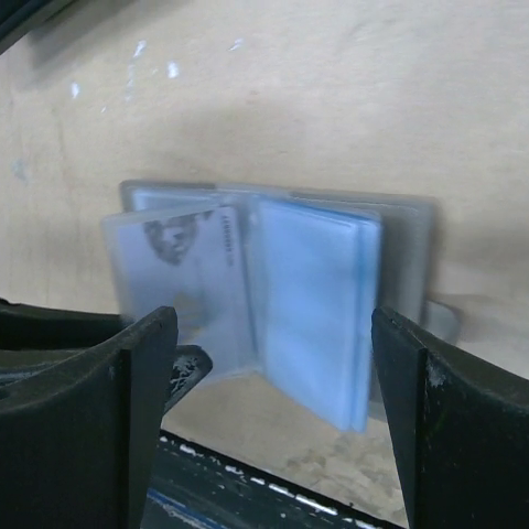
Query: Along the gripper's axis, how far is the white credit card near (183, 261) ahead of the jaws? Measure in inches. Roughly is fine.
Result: Looks like 2 inches.
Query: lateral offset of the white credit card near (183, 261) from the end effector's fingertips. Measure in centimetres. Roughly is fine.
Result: Around 4 centimetres to the left.
